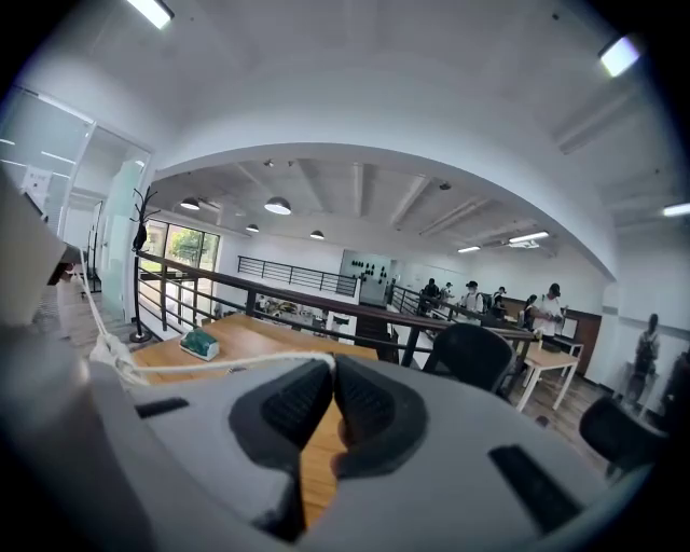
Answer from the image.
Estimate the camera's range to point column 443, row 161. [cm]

93.2 cm

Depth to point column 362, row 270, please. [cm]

691.3 cm

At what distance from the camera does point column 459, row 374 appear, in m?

0.354 m

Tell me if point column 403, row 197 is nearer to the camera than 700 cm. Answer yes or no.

yes

